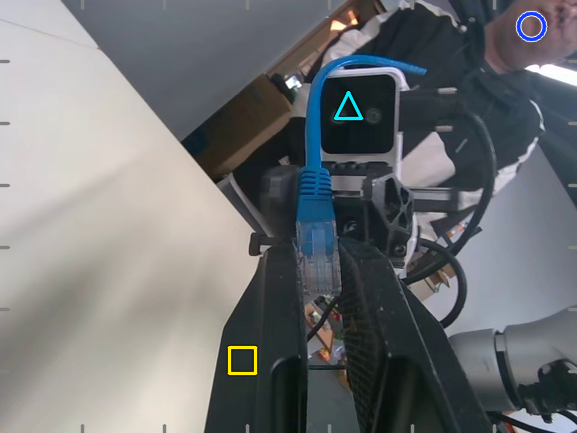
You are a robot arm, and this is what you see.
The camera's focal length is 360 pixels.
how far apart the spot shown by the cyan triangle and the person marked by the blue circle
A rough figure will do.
87 cm.
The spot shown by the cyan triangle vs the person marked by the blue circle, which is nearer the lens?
The spot shown by the cyan triangle.
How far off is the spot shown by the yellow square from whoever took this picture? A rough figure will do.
6 cm.
